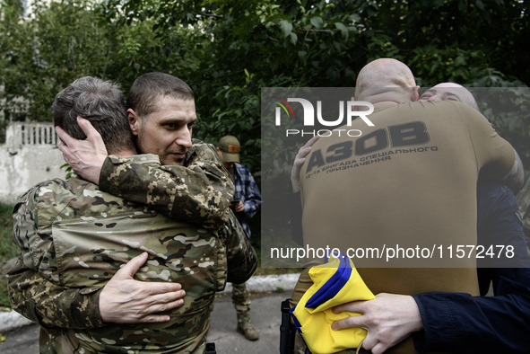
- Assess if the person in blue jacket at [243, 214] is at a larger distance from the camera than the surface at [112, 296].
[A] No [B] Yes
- B
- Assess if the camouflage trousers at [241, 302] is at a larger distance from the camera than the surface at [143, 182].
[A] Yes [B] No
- A
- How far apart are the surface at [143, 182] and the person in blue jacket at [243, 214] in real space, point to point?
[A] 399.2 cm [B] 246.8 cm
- B
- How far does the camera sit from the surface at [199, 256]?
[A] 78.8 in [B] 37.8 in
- A
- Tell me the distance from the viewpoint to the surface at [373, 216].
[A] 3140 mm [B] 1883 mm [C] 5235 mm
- B
